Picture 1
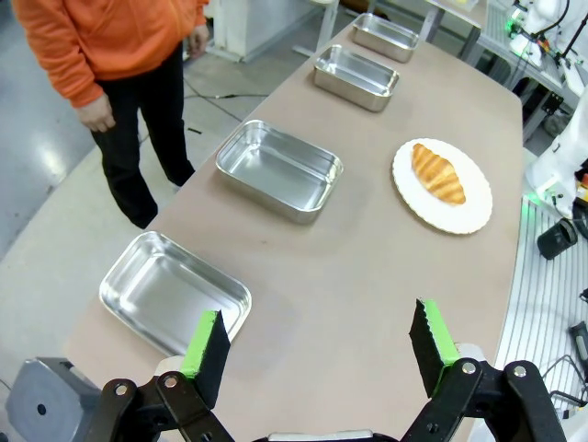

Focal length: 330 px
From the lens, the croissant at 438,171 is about 0.57 metres away.
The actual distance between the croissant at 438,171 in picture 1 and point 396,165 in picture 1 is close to 0.08 metres.
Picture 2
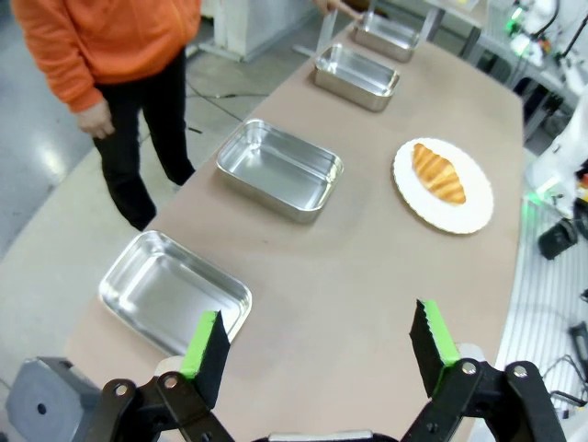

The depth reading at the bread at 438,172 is 0.57 metres.
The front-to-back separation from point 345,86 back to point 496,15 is 0.84 metres.
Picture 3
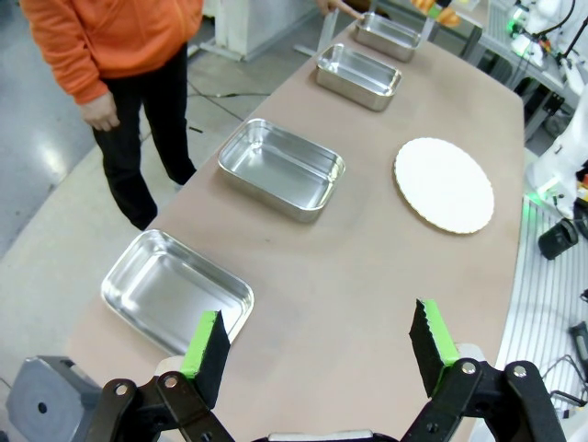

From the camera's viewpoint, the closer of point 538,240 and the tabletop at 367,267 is the tabletop at 367,267.
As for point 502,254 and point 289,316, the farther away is point 502,254.
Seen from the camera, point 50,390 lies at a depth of 0.68 metres.
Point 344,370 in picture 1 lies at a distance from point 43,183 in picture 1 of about 1.89 metres.
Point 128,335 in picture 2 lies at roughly 0.41 metres from the camera.
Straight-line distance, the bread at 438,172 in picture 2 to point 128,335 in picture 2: 0.58 metres.
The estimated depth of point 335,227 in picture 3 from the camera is 0.54 metres.
